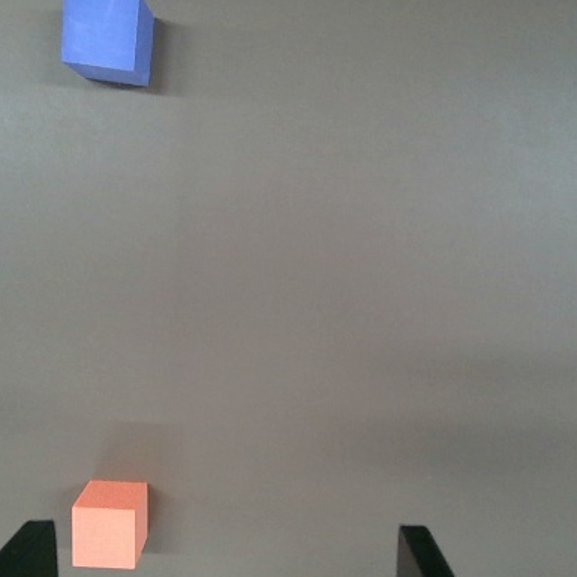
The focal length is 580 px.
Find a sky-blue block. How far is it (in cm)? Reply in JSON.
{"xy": [108, 21], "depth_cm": 46.2}
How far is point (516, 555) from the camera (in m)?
0.628
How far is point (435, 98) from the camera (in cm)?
53.6
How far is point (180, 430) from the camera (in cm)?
59.5
